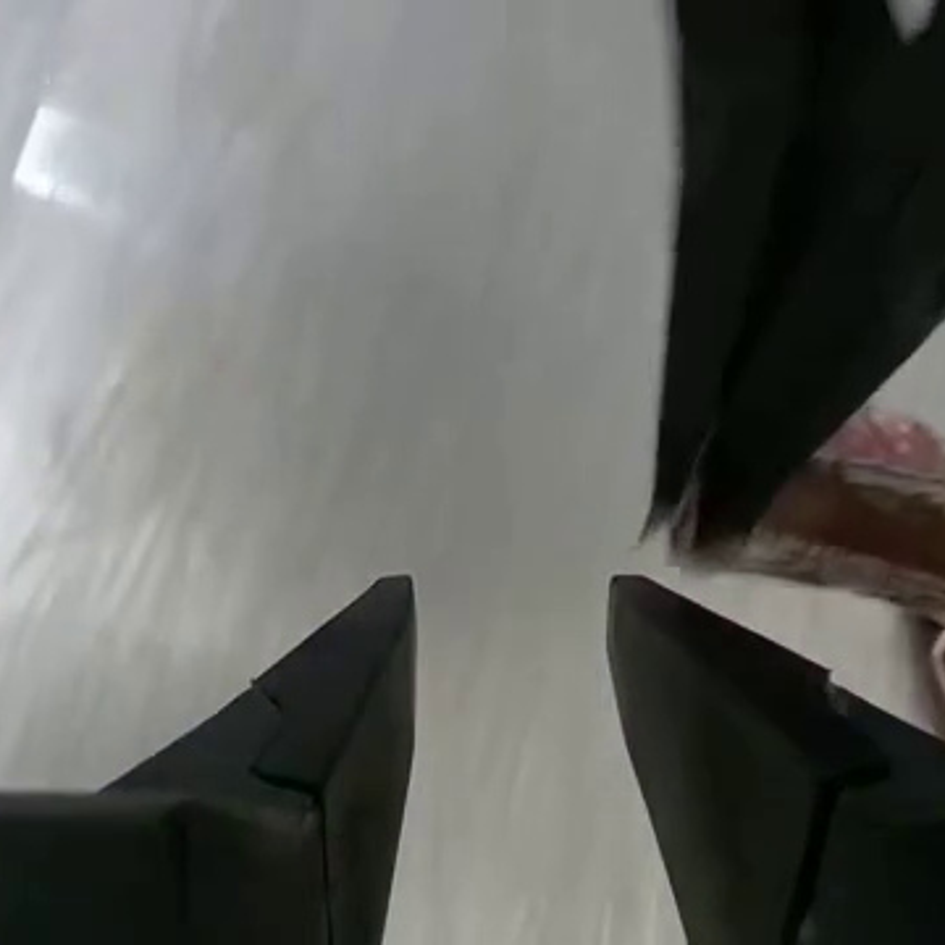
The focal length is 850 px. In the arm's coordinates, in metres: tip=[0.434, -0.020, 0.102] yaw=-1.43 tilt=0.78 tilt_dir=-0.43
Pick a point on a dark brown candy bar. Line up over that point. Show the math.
Dark brown candy bar: pixel (878, 513)
Where the gripper would land: (277, 674)
Offset right in the picture ≈ 0.055 m
Offset up in the picture ≈ 0.018 m
Picture right, in the arm's axes = (cos(yaw), sin(yaw)) = (cos(-1.43), sin(-1.43)) = (0.140, -0.990)
Picture up, in the arm's axes = (-sin(yaw), cos(yaw)) = (0.990, 0.140)
Move = offset right × picture right + offset up × picture up = 0.055 × (0.140, -0.990) + 0.018 × (0.990, 0.140) = (0.026, -0.052) m
Target = tip + move = (0.434, -0.020) + (0.026, -0.052) = (0.460, -0.072) m
Length of the move = √(0.026² + (-0.052)²) = 0.058 m
Lined up already (within 0.02 m)? 0.058 ≥ 0.02, so no
